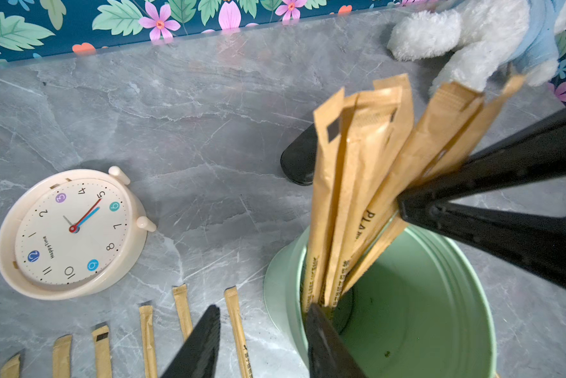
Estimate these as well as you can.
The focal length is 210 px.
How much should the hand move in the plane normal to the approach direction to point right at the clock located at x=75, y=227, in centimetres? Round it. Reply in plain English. It's 20 cm to the left and 4 cm down.
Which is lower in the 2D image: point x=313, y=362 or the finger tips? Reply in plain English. Point x=313, y=362 is lower in the 2D image.
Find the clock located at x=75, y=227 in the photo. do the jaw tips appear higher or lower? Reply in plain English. The jaw tips are lower in the photo.
